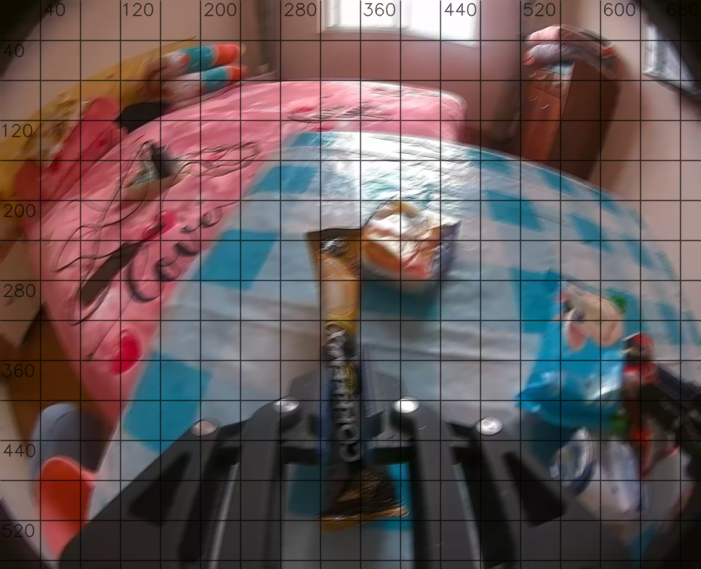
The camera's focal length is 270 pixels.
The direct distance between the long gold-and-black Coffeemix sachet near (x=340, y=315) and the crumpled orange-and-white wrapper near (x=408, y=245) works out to 0.07 metres.
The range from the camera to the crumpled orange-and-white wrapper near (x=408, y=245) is 0.16 metres.
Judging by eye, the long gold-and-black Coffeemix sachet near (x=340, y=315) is 0.12 metres from the camera.
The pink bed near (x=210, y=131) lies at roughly 0.67 metres from the camera.
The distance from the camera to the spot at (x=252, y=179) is 0.26 metres.
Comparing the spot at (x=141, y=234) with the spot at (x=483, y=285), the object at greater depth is the spot at (x=141, y=234).
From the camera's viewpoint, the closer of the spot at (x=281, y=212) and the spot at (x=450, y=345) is the spot at (x=450, y=345).
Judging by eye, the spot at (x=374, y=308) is 0.15 metres from the camera.
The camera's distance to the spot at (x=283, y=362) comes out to 0.13 metres.
